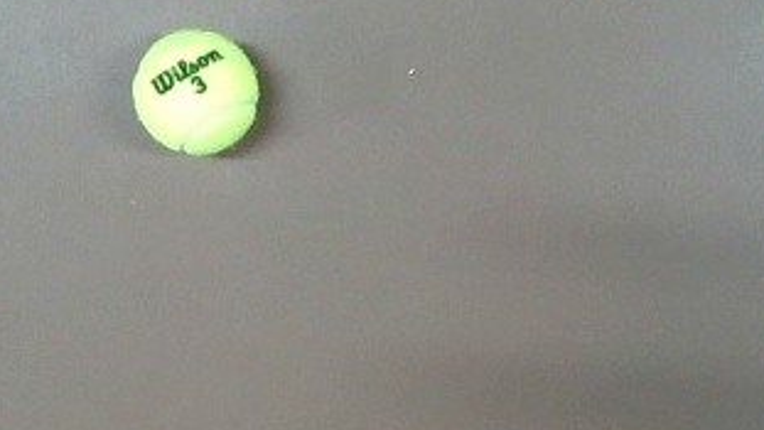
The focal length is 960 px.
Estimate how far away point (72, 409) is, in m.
0.61
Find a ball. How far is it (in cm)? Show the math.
Location: (197, 92)
Opposite edges: (131, 93), (261, 93)
Size in pixels = 261 − 131 = 130 px
Real size ≈ 7.1 cm
Depth = focal length × real size / size in pixels = 960 × 7.1 / 130 = 52.4 cm
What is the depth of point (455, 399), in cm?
59.7
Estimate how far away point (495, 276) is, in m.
0.58
